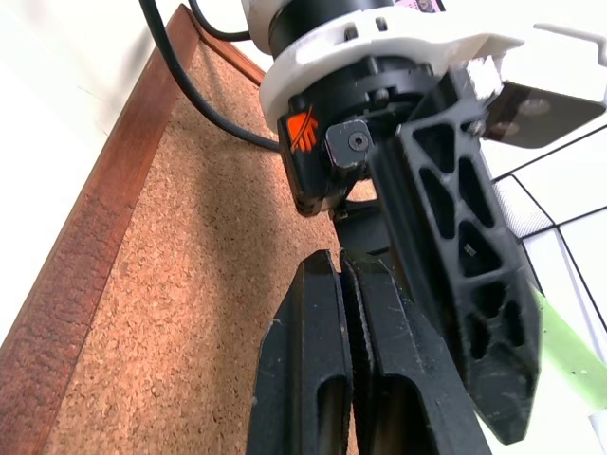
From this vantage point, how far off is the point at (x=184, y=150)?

0.171 m

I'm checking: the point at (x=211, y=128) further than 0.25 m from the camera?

no

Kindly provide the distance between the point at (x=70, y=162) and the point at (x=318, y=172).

0.093 m

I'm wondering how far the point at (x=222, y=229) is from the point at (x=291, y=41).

0.083 m

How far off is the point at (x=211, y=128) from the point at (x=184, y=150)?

0.028 m

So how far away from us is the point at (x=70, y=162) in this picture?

0.136 m

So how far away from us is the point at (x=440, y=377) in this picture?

0.059 m

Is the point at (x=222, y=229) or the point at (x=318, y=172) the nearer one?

the point at (x=318, y=172)

